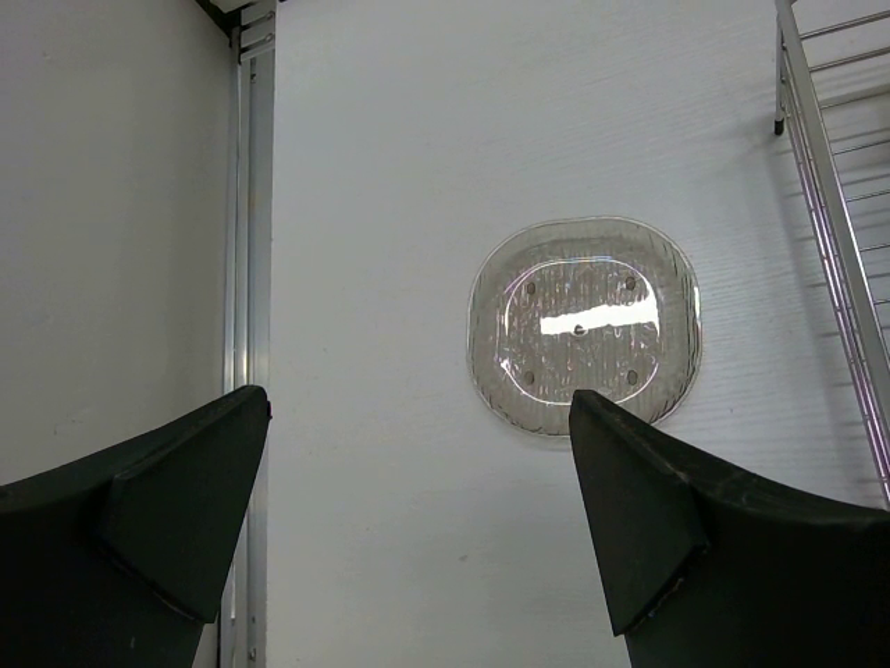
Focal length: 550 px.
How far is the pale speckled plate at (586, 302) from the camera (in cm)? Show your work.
True size ≈ 14.7 cm
Opposite edges: (469, 332), (698, 320)
Apparent size = √((698 - 469)² + (332 - 320)²) = 229 px
Distance = focal length × true size / apparent size = 550 × 14.7 / 229 = 35.3 cm
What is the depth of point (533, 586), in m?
0.335
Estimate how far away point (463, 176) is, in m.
0.420
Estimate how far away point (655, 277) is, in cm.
34.5
